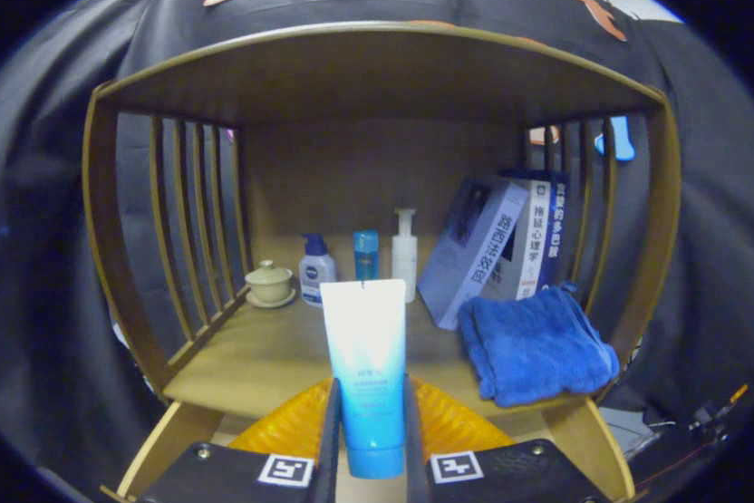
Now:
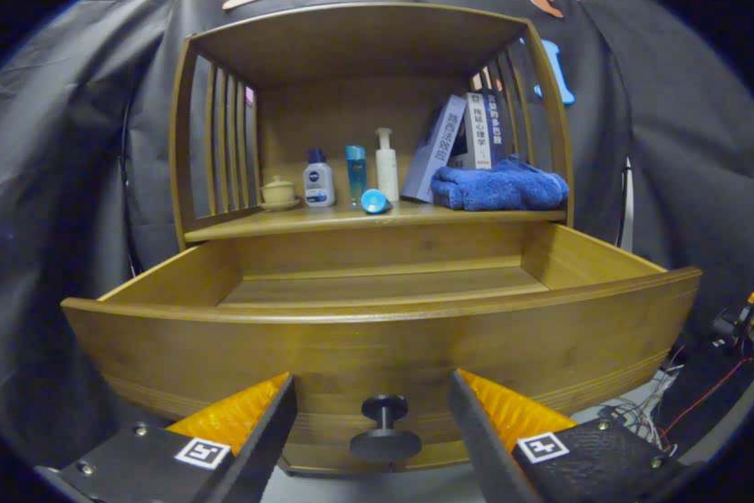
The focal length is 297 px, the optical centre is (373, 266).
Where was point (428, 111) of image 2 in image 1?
[465, 177]
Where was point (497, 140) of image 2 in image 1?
[553, 253]
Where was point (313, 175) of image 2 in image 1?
[310, 271]
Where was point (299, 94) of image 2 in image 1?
[294, 138]
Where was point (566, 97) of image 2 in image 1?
[625, 153]
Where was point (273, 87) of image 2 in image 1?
[259, 125]
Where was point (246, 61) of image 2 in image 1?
[208, 106]
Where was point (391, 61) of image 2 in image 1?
[427, 106]
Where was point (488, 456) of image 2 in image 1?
on the gripper
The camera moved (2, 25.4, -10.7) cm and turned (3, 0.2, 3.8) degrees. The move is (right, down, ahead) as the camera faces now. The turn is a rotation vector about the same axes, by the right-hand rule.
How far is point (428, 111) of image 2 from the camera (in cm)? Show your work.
In image 1: (465, 177)
Lens distortion: too large to triangulate
Depth by eye ≈ 62.1 cm
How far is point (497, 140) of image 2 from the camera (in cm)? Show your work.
In image 1: (553, 253)
Lens distortion: too large to triangulate
Depth by eye ≈ 48.4 cm
